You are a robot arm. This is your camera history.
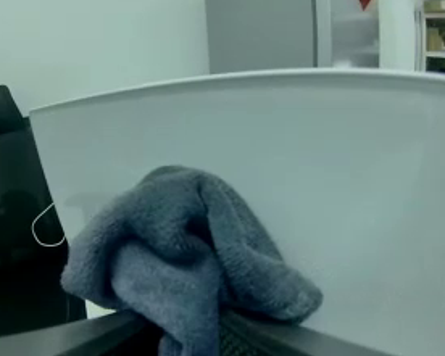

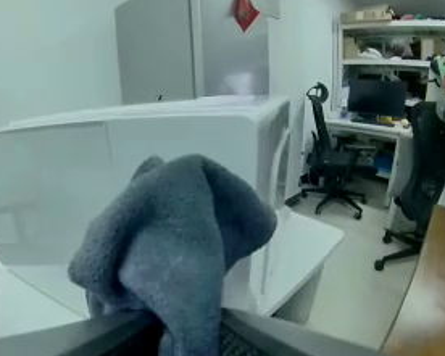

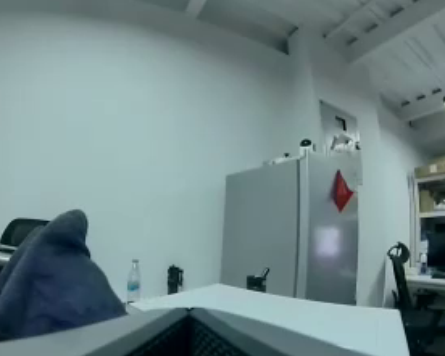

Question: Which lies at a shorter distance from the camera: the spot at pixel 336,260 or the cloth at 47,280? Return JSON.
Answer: {"answer": "cloth at 47,280"}

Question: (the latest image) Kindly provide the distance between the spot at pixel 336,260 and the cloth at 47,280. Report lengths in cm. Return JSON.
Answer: {"answer_cm": 115}

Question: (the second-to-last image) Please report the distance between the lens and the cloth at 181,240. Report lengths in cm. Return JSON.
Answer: {"answer_cm": 8}

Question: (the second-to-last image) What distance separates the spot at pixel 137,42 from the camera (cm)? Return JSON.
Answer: {"answer_cm": 95}

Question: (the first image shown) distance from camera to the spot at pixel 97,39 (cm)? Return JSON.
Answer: {"answer_cm": 84}

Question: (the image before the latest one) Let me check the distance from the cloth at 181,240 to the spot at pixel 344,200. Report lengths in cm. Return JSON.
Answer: {"answer_cm": 242}

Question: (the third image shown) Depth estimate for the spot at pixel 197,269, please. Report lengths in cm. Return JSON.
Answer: {"answer_cm": 135}

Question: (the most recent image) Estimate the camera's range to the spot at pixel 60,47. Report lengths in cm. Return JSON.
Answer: {"answer_cm": 118}

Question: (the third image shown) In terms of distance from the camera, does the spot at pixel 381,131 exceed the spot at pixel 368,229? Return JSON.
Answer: {"answer": true}

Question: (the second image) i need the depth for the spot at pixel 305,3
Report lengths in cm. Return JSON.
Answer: {"answer_cm": 211}

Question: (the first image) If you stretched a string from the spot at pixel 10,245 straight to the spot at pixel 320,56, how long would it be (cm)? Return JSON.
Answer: {"answer_cm": 127}

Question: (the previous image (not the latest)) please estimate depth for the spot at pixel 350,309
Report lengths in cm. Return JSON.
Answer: {"answer_cm": 116}

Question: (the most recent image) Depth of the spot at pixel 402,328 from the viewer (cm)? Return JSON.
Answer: {"answer_cm": 32}

